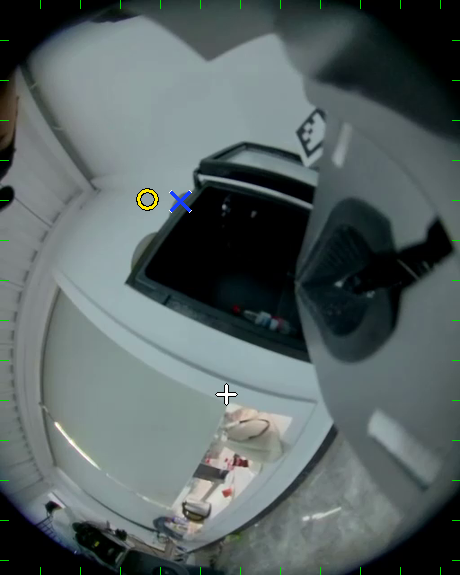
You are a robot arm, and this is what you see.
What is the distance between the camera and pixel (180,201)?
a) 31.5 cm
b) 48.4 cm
a
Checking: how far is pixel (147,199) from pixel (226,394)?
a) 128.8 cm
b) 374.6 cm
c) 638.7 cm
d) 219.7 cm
a
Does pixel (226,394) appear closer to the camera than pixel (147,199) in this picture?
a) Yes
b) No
a
